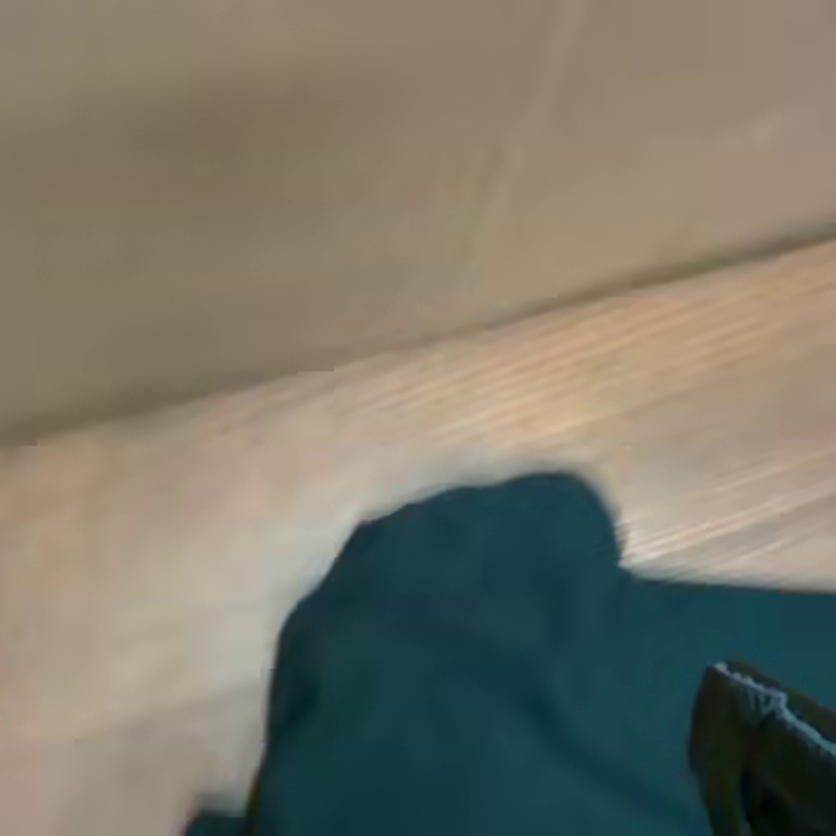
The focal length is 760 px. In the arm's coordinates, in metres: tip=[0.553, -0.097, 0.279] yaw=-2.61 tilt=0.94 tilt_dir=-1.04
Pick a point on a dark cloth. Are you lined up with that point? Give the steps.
Dark cloth: at (486, 672)
Where the gripper would land if lowered vertically: (333, 778)
Offset right in the picture ≈ 0.075 m
Offset up in the picture ≈ 0.048 m
Picture right, in the arm's axes = (cos(yaw), sin(yaw)) = (cos(-2.61), sin(-2.61)) = (-0.862, -0.507)
Picture up, in the arm's axes = (-sin(yaw), cos(yaw)) = (0.507, -0.862)
Move = offset right · picture right + offset up · picture up = 0.075 · (-0.862, -0.507) + 0.048 · (0.507, -0.862) = (-0.040, -0.079) m
Goal = tip + move = (0.553, -0.097) + (-0.040, -0.079) = (0.513, -0.176) m
Length of the move = √((-0.040)² + (-0.079)²) = 0.089 m
Lined up (within 0.02 m)? 0.089 ≥ 0.02, so no
